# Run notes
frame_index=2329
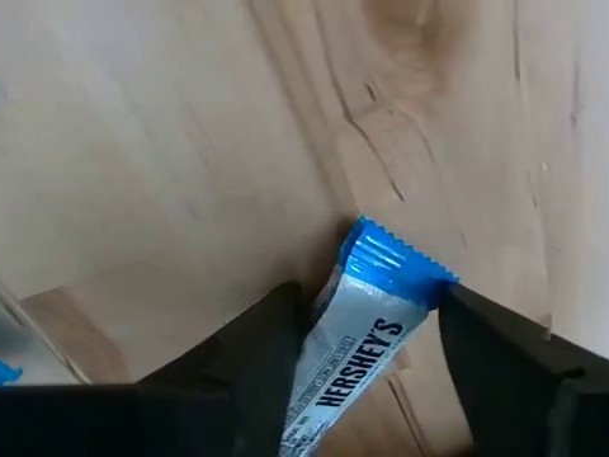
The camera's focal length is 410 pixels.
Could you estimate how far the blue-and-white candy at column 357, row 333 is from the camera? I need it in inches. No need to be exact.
4
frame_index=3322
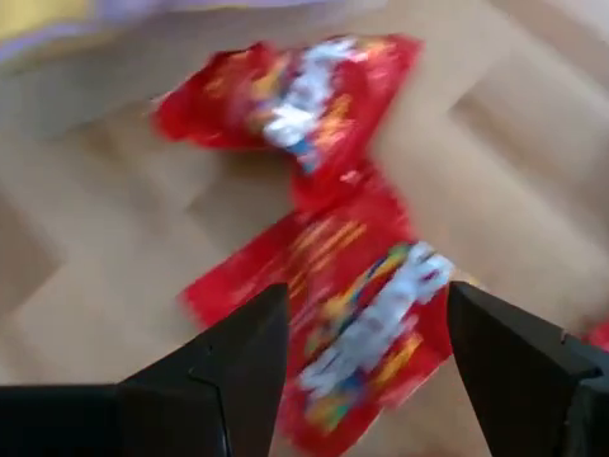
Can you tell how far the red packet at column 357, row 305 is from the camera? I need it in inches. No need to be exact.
5
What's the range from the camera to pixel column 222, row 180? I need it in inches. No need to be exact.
6
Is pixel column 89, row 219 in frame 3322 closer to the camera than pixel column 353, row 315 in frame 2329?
No.
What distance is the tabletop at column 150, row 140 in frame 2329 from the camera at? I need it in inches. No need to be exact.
3
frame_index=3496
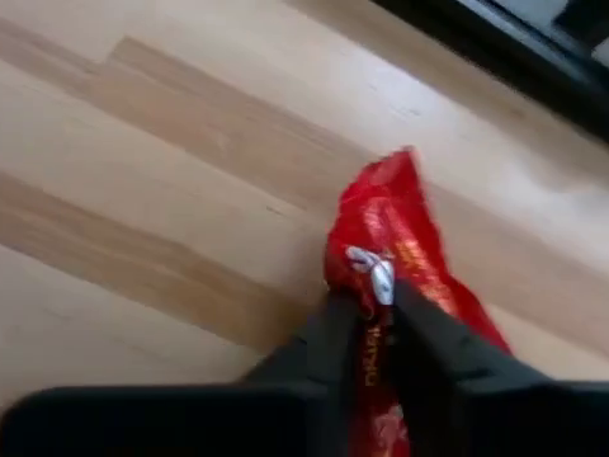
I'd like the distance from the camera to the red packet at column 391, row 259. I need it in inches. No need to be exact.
4
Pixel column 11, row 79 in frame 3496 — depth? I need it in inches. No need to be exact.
5
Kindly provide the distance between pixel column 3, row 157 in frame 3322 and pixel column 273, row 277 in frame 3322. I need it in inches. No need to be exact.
5
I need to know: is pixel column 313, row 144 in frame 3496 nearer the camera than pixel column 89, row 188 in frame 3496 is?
No.
